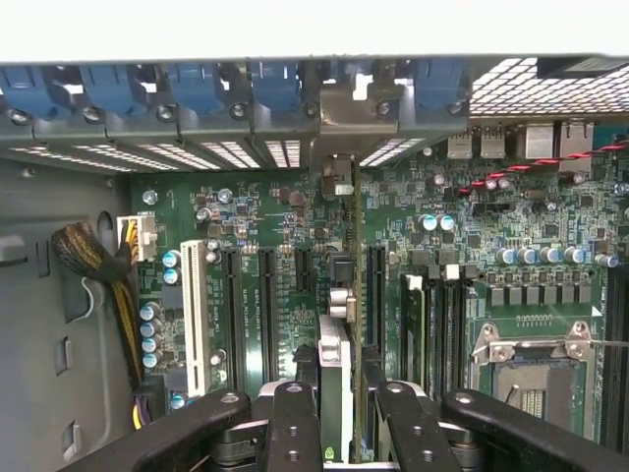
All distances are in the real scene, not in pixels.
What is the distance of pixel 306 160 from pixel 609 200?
18.4 centimetres

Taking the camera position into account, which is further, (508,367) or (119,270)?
(508,367)

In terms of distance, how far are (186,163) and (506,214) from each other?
0.582 ft

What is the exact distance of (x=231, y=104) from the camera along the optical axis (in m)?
0.11

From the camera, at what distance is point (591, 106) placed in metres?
0.17

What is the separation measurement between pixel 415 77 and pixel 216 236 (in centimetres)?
14.9

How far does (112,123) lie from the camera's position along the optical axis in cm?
10.7

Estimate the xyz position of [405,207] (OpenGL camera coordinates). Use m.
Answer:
(0.052, 0.019, -0.221)

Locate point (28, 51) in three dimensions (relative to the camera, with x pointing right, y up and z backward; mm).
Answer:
(-49, 32, -66)

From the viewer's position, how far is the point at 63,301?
0.17m

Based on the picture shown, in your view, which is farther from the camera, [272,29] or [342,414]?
[342,414]

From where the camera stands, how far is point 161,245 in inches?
8.59

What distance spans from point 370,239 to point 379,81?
0.12 metres

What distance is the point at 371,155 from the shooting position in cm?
16.5

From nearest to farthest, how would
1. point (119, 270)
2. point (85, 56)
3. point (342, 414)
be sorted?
point (85, 56) < point (342, 414) < point (119, 270)

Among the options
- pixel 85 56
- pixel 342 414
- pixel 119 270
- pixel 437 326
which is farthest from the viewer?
pixel 437 326

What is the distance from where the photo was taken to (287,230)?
0.22 meters

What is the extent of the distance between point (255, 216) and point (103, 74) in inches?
5.17

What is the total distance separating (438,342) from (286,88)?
18.0 centimetres

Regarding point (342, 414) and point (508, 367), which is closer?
point (342, 414)

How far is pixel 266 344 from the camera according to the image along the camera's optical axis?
0.22 meters

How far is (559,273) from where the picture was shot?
226mm

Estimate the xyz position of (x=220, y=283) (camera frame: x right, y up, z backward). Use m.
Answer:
(-0.053, -0.024, -0.220)
